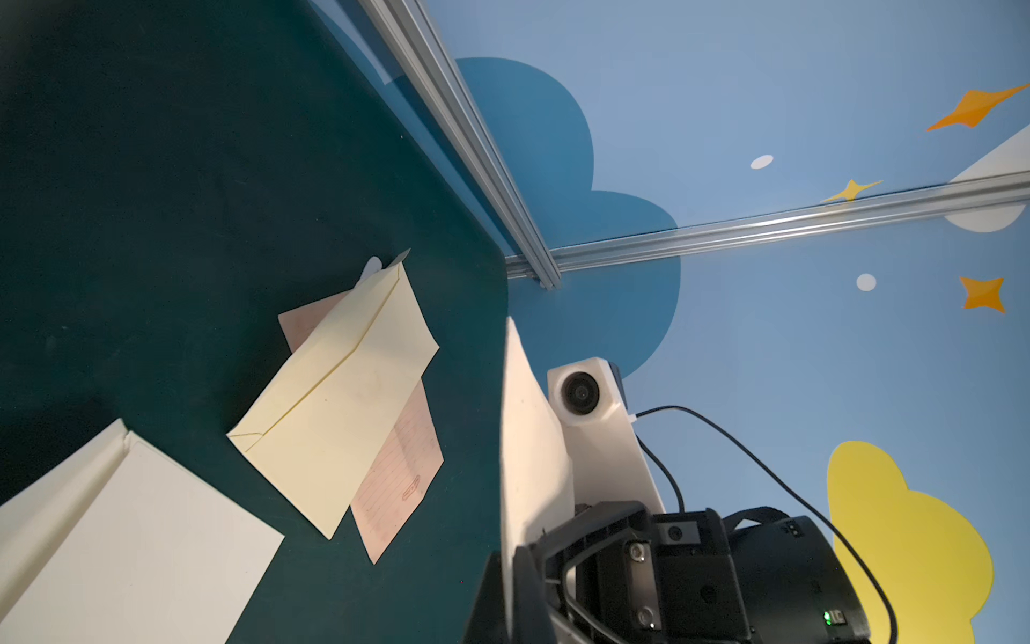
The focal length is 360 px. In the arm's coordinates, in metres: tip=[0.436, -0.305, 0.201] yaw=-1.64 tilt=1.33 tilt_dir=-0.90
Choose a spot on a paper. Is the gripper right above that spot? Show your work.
Paper: pixel (510, 586)
Where the gripper would land: (97, 514)
Offset right in the image ≈ -0.017 m, after correcting for the viewing angle (in raw pixels, the point is right of the landing spot)
Offset up in the image ≈ -0.001 m
Image right, in the arm's axes = (cos(yaw), sin(yaw)) = (cos(-1.64), sin(-1.64)) = (-0.069, -0.998)
Image up, in the arm's axes = (-sin(yaw), cos(yaw)) = (0.998, -0.069)
Move = offset right * image right + offset up * image up = -0.017 * (-0.069, -0.998) + (-0.001) * (0.998, -0.069) = (0.000, 0.017) m
New position = tip + move = (0.436, -0.305) + (0.000, 0.017) = (0.436, -0.288) m
Length of the move = sqrt(0.000^2 + 0.017^2) = 0.017 m
Lined up (within 0.02 m)? 0.017 < 0.02, so yes
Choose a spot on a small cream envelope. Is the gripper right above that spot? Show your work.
Small cream envelope: pixel (333, 401)
Where the gripper would land: (97, 514)
Offset right in the image ≈ 0.121 m
Offset up in the image ≈ 0.056 m
Image right, in the arm's axes = (cos(yaw), sin(yaw)) = (cos(-1.64), sin(-1.64)) = (-0.069, -0.998)
Image up, in the arm's axes = (-sin(yaw), cos(yaw)) = (0.998, -0.069)
Move = offset right * image right + offset up * image up = 0.121 * (-0.069, -0.998) + 0.056 * (0.998, -0.069) = (0.048, -0.125) m
New position = tip + move = (0.436, -0.305) + (0.048, -0.125) = (0.484, -0.430) m
Length of the move = sqrt(0.048^2 + (-0.125)^2) = 0.134 m
Lined up (within 0.02 m)? 0.134 >= 0.02, so no
